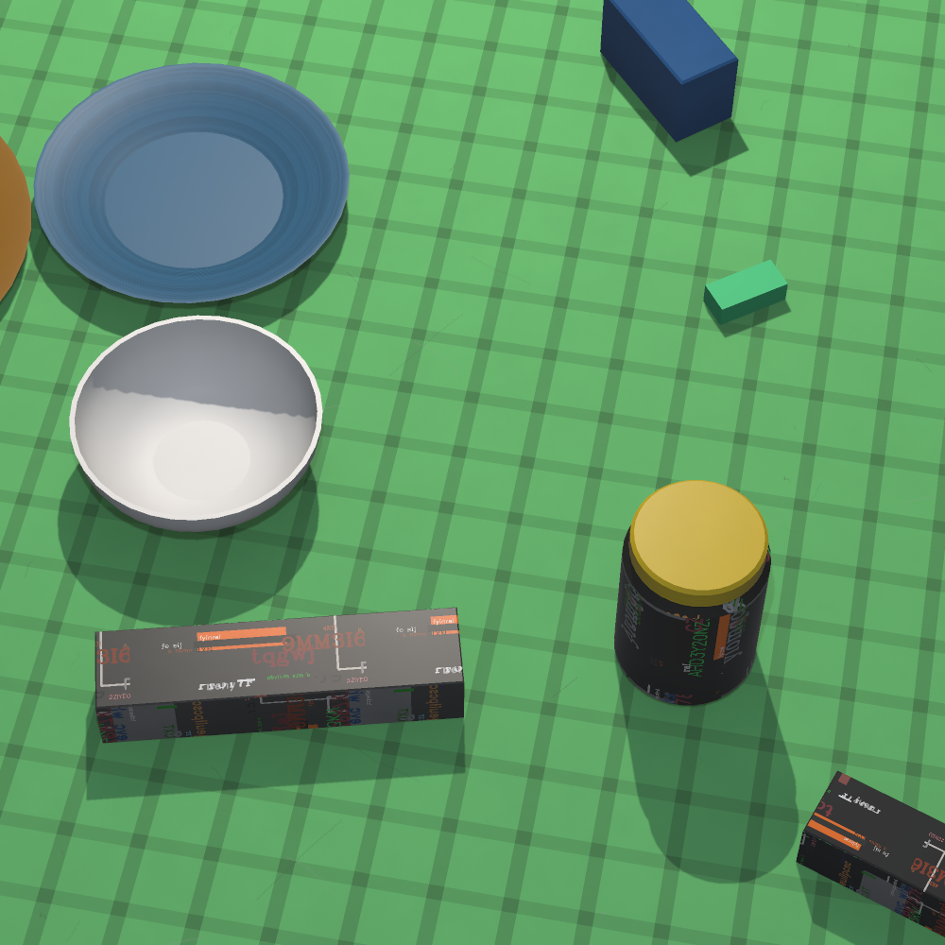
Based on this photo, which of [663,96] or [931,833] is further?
[663,96]

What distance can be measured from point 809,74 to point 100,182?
1.504 feet

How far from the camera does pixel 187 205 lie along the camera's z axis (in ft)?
5.59

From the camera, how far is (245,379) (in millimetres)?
1613

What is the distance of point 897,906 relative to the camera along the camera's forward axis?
143.3cm

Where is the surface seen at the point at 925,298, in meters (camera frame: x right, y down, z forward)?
(0.275, -0.106, 1.672)

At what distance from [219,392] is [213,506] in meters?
0.08

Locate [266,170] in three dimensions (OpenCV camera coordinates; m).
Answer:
(-0.129, -0.188, 1.721)

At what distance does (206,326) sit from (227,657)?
22.2 cm

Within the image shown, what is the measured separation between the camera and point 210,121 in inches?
68.52

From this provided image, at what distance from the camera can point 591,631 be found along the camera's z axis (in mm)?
1536

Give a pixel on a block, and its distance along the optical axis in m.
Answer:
(745,292), 1.654 m

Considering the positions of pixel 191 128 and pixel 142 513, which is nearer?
pixel 142 513

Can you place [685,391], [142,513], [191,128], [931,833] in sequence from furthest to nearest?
1. [191,128]
2. [685,391]
3. [142,513]
4. [931,833]

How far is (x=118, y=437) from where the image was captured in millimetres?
1595

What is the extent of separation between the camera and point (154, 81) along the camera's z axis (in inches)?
68.58

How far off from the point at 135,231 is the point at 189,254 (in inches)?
1.53

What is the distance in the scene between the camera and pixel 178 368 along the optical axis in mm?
1614
